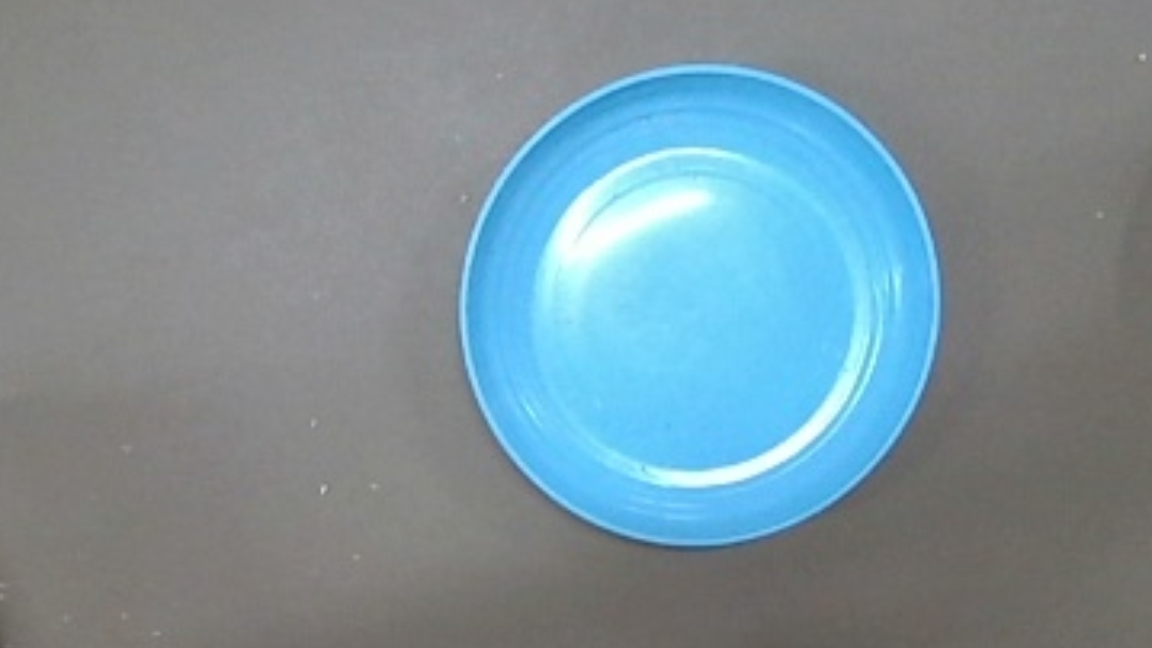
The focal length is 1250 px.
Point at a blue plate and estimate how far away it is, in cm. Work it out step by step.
Position in the image: (704, 296)
Opposite edges: (531, 476), (871, 136)
Size in pixels = sqrt((871 - 531)**2 + (476 - 136)**2) = 481 px
Real size ~ 19.9 cm
Depth = focal length * real size / size in pixels = 1250 * 19.9 / 481 = 51.7 cm
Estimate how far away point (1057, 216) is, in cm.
53.1
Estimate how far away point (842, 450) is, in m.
0.533
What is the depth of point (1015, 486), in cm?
54.6
